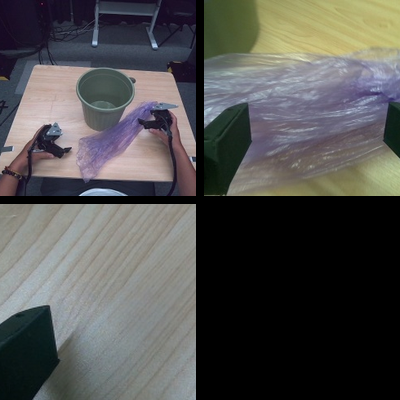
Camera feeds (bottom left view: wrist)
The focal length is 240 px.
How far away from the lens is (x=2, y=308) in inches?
4.75

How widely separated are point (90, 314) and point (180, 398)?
5.2cm

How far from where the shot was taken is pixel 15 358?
2.77 inches

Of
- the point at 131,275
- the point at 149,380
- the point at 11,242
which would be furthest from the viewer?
the point at 11,242

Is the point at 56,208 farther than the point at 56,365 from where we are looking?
Yes

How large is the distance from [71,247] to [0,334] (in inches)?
2.75

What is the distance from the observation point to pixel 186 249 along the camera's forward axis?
0.118 metres

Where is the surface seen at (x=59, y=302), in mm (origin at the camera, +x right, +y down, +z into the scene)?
(-17, 0, 117)

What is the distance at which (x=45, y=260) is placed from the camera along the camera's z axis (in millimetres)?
129

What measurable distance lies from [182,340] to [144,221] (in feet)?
0.228

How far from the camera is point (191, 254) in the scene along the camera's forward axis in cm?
11.6

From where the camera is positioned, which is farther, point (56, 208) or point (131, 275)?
point (56, 208)

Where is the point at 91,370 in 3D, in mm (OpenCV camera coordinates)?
(-2, 28, 99)

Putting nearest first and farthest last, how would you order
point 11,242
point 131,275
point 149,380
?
1. point 149,380
2. point 131,275
3. point 11,242

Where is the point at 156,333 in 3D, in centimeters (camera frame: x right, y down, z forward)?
(2.5, 1.4, 10.1)

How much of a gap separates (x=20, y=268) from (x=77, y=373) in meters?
0.061

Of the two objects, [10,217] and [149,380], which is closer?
[149,380]

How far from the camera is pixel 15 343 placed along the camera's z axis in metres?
0.070

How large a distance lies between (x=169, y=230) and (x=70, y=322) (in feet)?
0.229

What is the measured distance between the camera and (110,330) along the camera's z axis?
0.106 m

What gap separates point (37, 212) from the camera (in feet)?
0.478

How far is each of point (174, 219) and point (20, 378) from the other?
0.106 meters

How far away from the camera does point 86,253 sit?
5.00 inches
